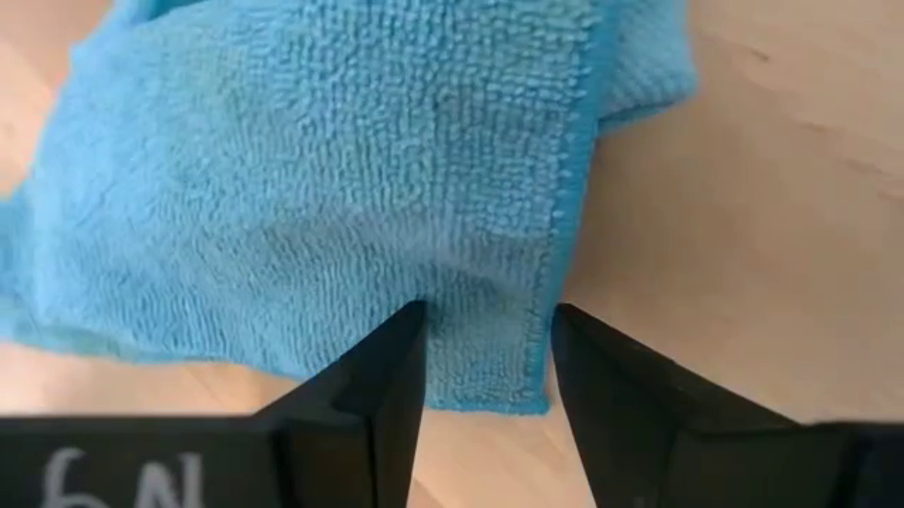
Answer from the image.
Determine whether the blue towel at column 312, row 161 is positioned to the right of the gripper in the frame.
nope
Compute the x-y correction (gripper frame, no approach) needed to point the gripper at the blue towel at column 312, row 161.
Left 41 millimetres; up 38 millimetres.
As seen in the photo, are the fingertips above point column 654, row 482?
Yep.
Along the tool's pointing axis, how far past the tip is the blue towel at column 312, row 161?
Approx. 13 millimetres.
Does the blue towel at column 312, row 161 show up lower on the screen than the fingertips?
Nope.
